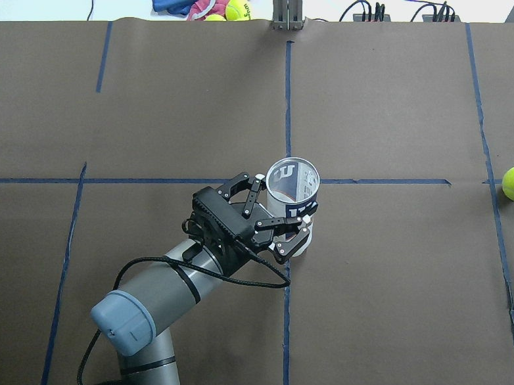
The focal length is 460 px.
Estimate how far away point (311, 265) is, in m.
0.84
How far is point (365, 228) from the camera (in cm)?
86.1
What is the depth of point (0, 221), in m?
0.86
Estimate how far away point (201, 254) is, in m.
0.57
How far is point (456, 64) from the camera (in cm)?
99.9
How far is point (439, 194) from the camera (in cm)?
89.1
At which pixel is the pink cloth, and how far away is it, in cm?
(197, 8), 116.7 cm
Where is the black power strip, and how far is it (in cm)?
(359, 12), 114.3 cm
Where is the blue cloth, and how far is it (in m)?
(182, 7), 1.173 m
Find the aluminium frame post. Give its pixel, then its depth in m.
(287, 14), 0.991 m
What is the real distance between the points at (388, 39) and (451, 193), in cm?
39.2
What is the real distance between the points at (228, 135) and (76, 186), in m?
0.31
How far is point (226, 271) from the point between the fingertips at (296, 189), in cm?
17.6
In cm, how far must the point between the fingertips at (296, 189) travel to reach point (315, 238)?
18.4
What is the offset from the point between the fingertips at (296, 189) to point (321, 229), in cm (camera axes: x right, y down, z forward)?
4.5, 5.8, 17.1
